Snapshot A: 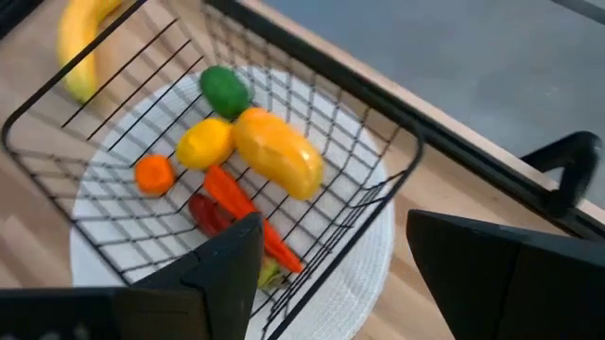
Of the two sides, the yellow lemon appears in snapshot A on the left.
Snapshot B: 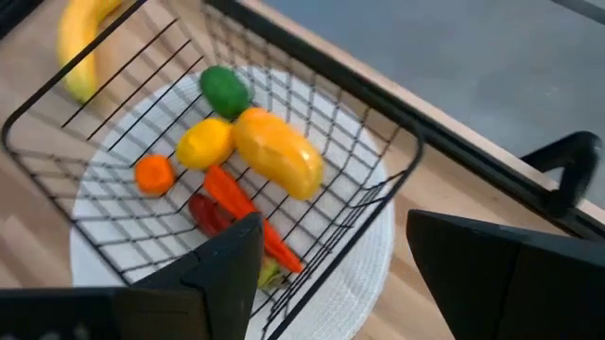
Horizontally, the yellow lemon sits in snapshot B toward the left.
